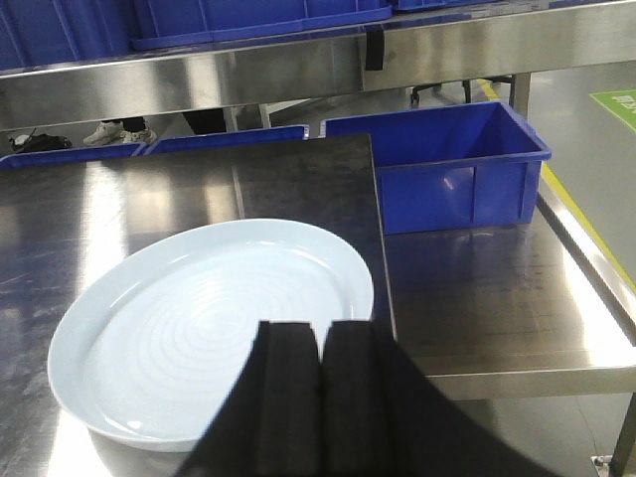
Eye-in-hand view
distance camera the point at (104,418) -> 24.9 cm
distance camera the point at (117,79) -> 54.1 cm
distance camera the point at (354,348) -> 10.3 cm
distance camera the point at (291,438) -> 7.9 cm
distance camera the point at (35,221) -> 46.7 cm
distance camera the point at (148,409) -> 25.7 cm
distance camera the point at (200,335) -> 29.8 cm
